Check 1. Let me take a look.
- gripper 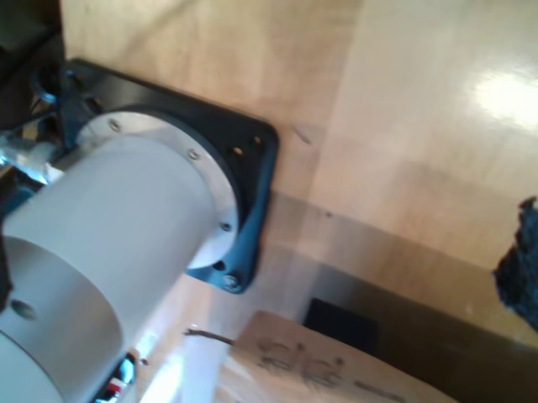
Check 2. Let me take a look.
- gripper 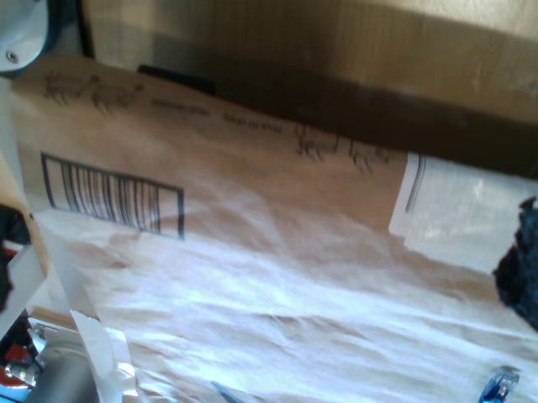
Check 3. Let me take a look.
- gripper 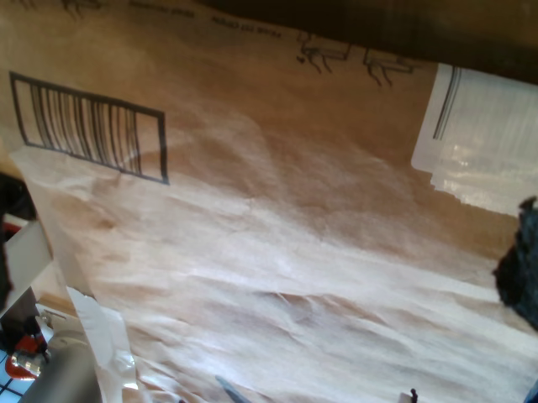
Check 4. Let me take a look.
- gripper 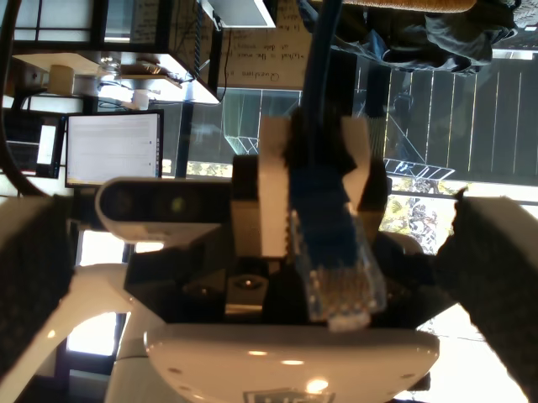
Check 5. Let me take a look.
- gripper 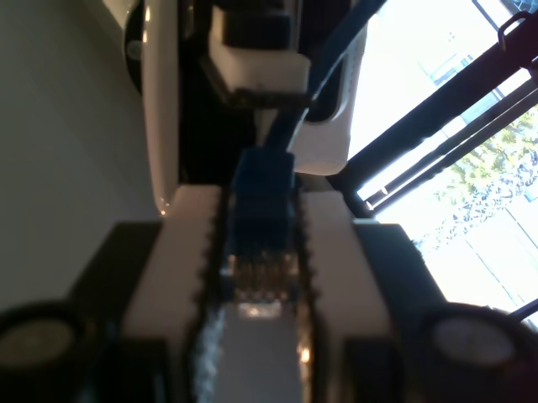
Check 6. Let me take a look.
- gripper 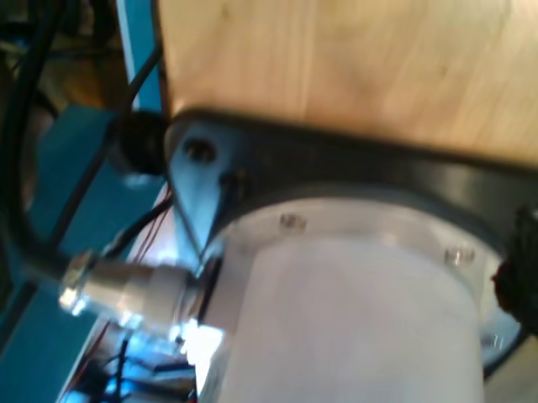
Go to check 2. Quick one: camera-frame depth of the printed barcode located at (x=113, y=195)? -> 25.7 cm
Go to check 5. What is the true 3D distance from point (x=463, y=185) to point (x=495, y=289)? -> 80.1 cm
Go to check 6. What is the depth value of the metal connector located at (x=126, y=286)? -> 17.5 cm
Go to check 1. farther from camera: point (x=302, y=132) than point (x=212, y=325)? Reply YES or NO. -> NO
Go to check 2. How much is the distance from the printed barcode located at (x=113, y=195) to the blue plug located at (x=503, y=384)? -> 25.8 cm
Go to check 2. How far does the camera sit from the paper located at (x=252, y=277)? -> 28.3 cm
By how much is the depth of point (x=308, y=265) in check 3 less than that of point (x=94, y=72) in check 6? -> 108.2 cm
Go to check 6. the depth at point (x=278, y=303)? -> 15.1 cm
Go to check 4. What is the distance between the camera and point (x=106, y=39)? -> 260.8 cm
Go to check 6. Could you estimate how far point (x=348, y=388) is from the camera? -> 12.9 cm
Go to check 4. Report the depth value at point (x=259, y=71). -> 261.5 cm
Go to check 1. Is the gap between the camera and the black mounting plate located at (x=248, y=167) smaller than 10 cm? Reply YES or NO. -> NO
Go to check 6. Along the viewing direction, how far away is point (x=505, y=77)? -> 13.8 cm
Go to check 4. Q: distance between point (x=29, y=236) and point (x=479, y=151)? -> 333.4 cm
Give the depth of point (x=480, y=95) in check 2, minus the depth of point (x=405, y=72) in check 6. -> 13.6 cm
